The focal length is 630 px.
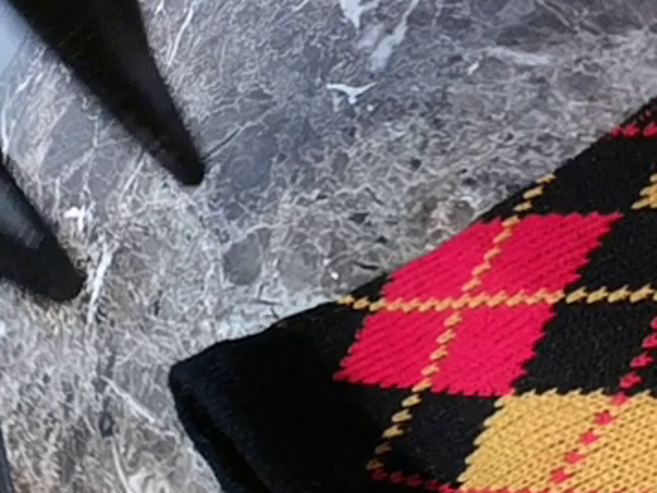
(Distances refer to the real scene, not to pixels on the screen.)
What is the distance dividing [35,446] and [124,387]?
5.8 centimetres

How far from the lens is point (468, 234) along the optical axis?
111mm

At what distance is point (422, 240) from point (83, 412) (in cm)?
12.6

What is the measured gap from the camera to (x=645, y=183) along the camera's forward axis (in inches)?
3.65

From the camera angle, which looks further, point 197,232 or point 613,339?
point 197,232

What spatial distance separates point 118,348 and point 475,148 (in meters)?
0.123

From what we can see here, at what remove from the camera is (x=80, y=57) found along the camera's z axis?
0.348 ft

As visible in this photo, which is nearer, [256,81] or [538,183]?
[538,183]

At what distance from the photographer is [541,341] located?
0.307ft

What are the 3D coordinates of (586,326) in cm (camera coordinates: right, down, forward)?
(3.9, 1.2, 9.0)

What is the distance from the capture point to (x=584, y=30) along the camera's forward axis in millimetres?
122

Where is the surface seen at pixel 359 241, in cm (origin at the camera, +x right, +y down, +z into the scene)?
(0.7, -0.1, 13.7)

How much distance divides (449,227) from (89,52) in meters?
0.077

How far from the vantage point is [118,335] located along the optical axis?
0.618 ft

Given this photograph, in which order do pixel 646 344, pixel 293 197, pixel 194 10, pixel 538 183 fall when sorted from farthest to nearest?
pixel 194 10 → pixel 293 197 → pixel 538 183 → pixel 646 344

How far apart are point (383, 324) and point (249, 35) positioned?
139mm

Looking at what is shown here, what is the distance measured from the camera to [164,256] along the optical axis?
18.8 centimetres

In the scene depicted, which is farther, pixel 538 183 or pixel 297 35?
pixel 297 35

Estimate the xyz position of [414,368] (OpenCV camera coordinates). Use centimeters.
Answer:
(1.5, 2.1, 10.6)

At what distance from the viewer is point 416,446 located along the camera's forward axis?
0.326 feet

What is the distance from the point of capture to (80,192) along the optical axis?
0.845 feet

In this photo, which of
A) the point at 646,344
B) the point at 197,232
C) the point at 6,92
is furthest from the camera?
the point at 6,92

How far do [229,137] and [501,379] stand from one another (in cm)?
12.5
